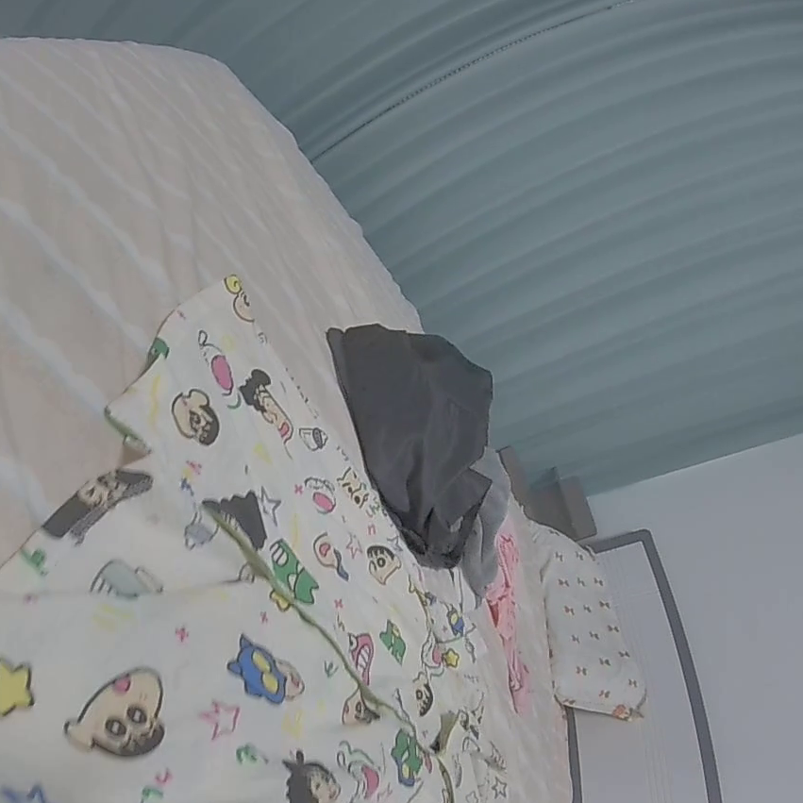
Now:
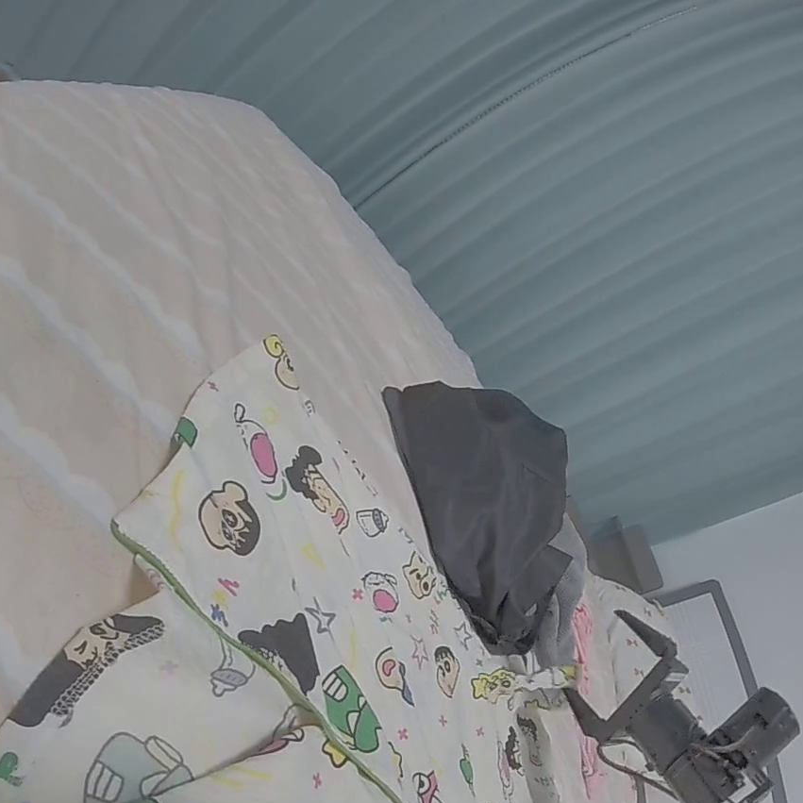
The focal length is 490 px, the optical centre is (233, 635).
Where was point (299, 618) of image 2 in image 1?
[251, 495]
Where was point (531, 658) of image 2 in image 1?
[458, 573]
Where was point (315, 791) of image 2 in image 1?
[262, 625]
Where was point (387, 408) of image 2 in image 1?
[330, 345]
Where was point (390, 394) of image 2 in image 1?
[333, 334]
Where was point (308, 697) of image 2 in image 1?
[258, 554]
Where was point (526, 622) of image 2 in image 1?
[451, 536]
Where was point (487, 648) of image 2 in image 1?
[416, 558]
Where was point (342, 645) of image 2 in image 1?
[285, 525]
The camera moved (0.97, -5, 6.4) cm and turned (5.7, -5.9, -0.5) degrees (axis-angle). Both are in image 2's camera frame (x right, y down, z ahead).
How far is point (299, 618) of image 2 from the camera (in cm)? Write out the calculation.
Same point in image 1: (251, 495)
Lens distortion: small
With the camera's turn undone = (251, 495) rotated by (-5.7, 5.9, 0.5) degrees = (302, 546)
Disparity in y = 546 - 618 = -72 px
Pixels from centre = 546 - 635 = -89 px
Depth = (focal length * move down - pixels from centre * move ahead) / disparity = (490 * (-5) - (-89) * 6.4) / (-72) = (-2450 - (-569.6)) / (-72) = -1880.4 / (-72) = 26.1 cm
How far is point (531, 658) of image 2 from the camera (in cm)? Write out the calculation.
Same point in image 1: (458, 573)
Lens distortion: too large to triangulate
Depth by eye ~ 53.5 cm
